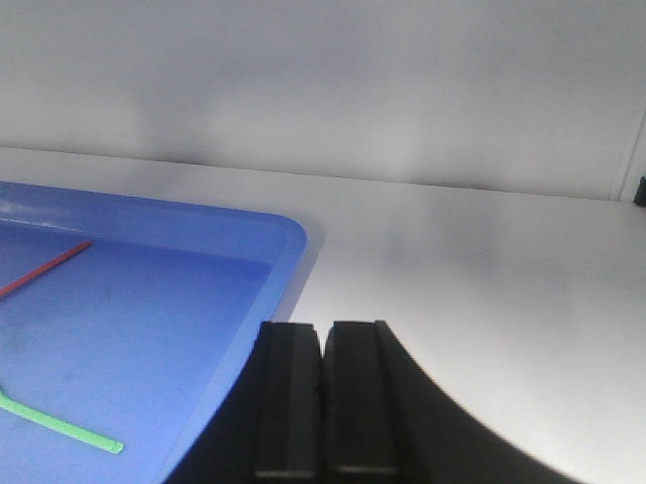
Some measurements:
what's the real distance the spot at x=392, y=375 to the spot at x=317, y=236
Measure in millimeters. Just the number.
322

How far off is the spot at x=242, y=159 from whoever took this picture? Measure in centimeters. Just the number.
53.2

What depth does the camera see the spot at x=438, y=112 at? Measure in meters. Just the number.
0.453

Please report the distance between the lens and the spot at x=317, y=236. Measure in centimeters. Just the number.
41.3

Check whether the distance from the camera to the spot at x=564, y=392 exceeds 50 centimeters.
No.

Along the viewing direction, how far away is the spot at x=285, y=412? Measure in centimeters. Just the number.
8.1

